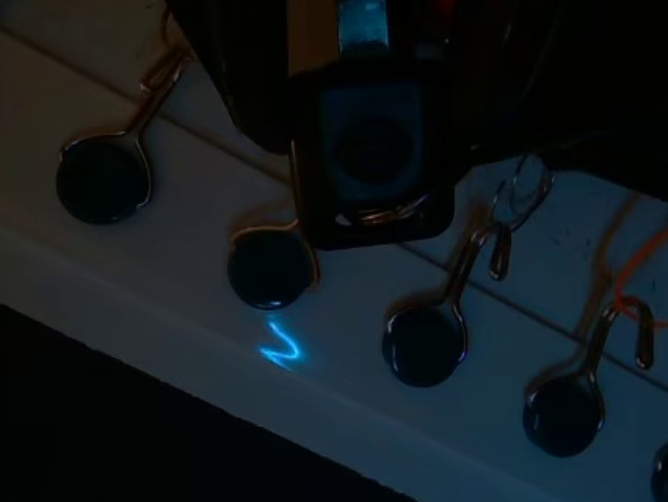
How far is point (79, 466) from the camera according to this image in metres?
0.136

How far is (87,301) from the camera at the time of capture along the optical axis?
5.17 inches

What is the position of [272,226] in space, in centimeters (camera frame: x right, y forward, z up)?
(-1.4, 13.5, 0.5)

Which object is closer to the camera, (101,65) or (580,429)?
(101,65)

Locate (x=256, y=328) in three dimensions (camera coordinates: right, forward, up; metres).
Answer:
(-0.017, 0.138, -0.017)

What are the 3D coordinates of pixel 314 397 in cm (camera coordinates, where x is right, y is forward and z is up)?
(-0.5, 14.2, -3.3)

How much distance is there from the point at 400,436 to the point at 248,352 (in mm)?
41

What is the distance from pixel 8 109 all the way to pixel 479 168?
103mm

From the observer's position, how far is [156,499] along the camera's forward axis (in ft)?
0.457

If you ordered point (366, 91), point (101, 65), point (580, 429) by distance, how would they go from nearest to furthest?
point (366, 91) → point (101, 65) → point (580, 429)

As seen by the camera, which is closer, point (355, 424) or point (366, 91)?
point (366, 91)

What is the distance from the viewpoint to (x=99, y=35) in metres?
0.125

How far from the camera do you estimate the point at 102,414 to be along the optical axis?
5.32 inches

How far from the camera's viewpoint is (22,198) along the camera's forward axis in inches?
4.97

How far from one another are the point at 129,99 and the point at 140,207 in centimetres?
2.3

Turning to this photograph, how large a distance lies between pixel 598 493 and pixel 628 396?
25mm

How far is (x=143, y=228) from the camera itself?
131mm

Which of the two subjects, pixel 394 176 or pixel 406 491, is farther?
pixel 406 491

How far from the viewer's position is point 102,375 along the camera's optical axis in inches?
5.28

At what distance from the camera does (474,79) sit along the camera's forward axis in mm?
93

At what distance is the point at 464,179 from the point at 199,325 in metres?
0.068

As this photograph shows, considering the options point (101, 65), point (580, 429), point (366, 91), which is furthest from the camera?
point (580, 429)

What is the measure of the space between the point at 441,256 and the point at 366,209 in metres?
0.041
